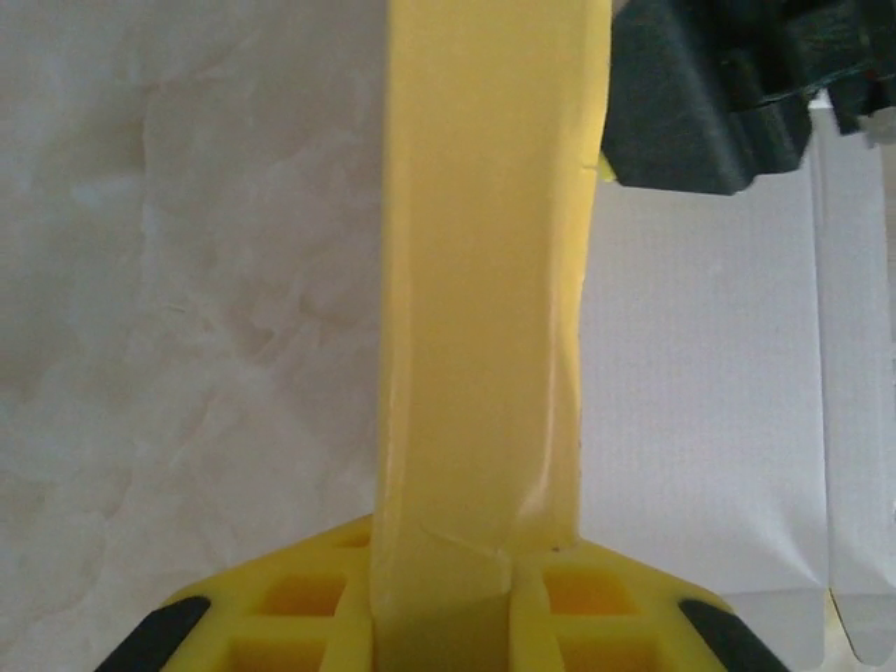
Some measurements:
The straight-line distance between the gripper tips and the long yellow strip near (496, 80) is 7 cm.
